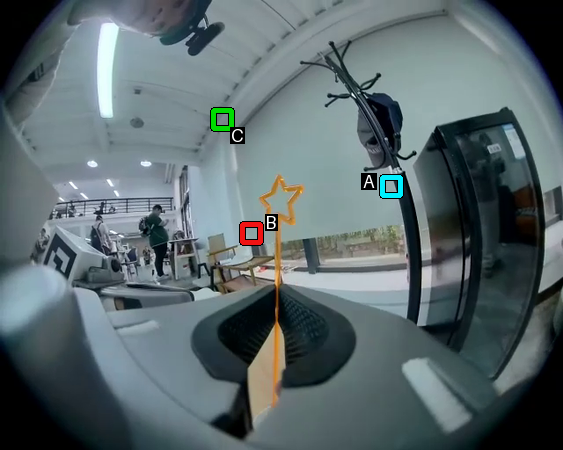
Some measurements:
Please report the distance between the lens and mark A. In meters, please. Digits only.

0.71

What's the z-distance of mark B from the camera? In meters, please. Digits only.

1.70

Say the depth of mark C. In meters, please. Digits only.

1.60

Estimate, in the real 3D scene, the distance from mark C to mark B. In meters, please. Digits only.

1.74

